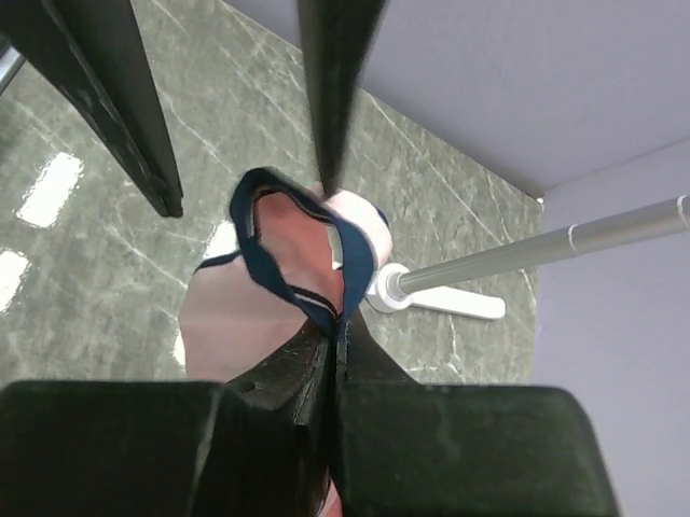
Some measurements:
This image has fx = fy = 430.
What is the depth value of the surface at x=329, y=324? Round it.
11 cm.

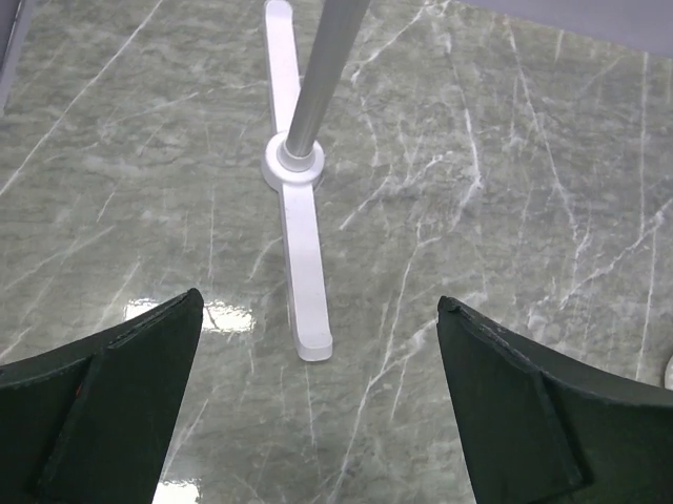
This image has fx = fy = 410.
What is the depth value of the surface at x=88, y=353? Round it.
9 cm.

